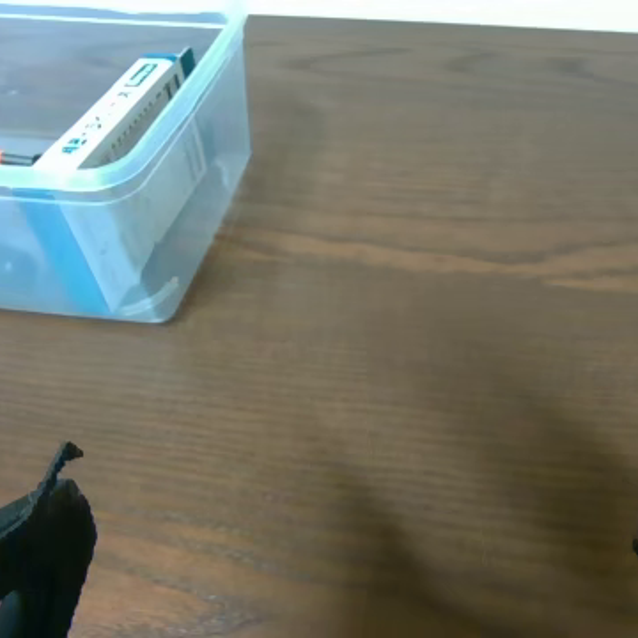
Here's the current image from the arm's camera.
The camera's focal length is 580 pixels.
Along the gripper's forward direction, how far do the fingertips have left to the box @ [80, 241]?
17 cm.

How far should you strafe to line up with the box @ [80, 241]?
Left 12 cm.

